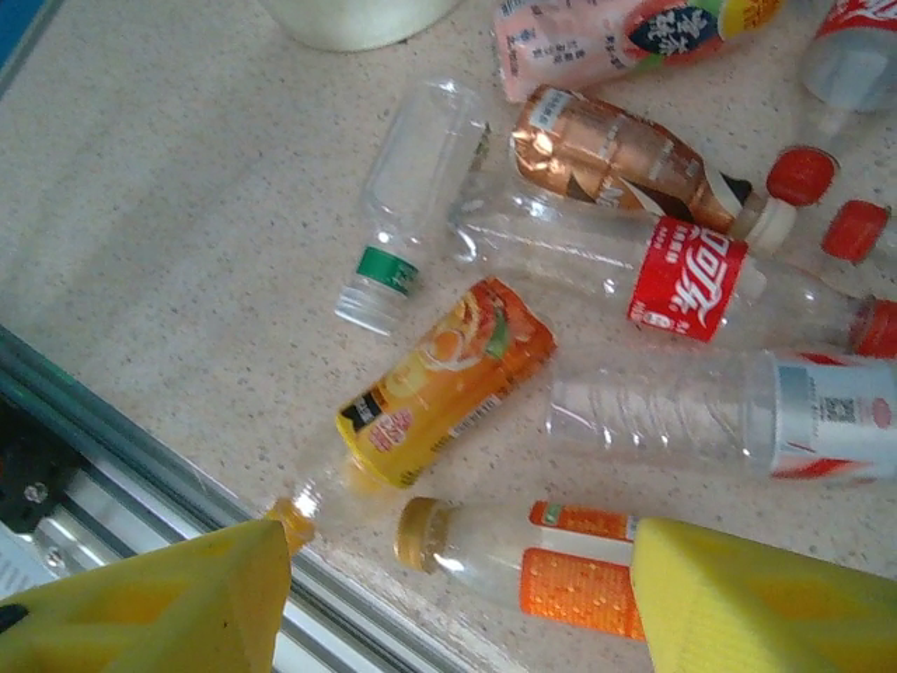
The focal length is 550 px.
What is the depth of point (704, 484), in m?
0.307
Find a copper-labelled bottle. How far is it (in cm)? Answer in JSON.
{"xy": [617, 147], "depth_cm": 30.4}
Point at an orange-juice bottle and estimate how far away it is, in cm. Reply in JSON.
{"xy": [449, 380], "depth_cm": 29.5}
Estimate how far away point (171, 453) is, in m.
0.397
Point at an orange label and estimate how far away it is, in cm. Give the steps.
Location: (561, 562)
Opposite edges: (578, 626), (596, 511)
Span in the image = √((596 - 578)² + (626 - 511)²) = 116 px
Real span ≈ 5.4 cm
Depth = focal length × real span / span in the image = 550 × 5.4 / 116 = 25.6 cm
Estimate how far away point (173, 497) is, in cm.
38.9
